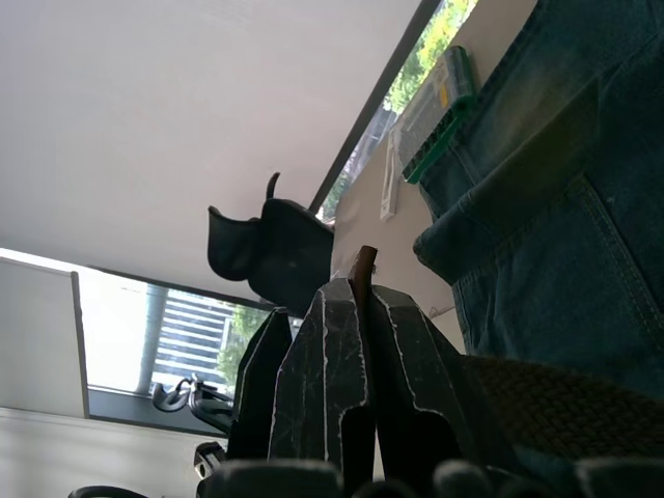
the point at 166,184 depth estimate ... 1.11 meters
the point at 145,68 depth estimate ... 0.84 meters
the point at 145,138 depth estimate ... 0.98 meters
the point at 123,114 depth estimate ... 0.93 meters
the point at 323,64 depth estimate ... 0.80 meters
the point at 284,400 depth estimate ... 0.06 meters
